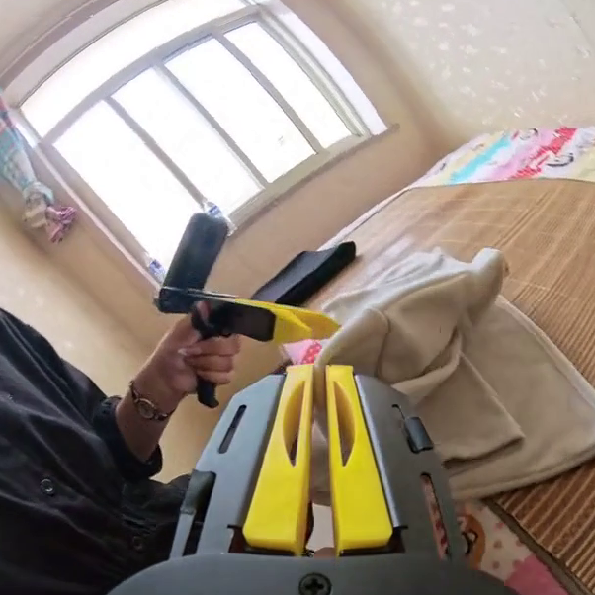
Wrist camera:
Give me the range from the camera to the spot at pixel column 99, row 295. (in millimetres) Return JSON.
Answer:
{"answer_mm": 1636}
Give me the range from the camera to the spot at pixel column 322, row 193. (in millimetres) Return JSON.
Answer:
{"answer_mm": 1903}
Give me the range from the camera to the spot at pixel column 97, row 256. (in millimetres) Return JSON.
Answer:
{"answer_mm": 1613}
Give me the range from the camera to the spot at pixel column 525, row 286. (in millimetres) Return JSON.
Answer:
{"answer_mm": 439}
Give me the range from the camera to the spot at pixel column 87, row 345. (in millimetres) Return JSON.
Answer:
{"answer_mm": 1281}
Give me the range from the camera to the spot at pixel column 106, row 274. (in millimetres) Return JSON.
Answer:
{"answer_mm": 1642}
